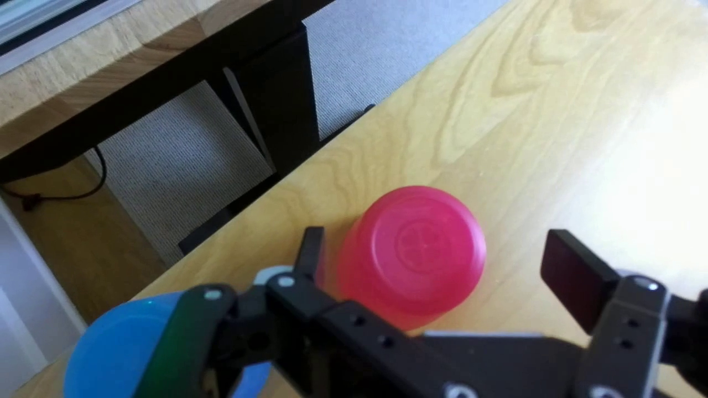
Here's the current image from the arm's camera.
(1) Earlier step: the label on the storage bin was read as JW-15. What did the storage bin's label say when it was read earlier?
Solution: JW-15
(2) How much distance separates the camera from the pink cup seen at column 422, row 249?
Solution: ~6.8 in
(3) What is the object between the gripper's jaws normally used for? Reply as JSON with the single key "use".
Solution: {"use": "holding drinks"}
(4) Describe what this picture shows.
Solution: A black gripper is positioned around an upside-down pinkish-red cup on a light wooden table, with a blue rounded object nearby at the lower left.
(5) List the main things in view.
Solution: pinkish-red cup, blue rounded object, black gripper, wooden tabletops, cable
(6) I'd like the distance from the camera to the spot at column 504, row 110.
Solution: ~11.2 in
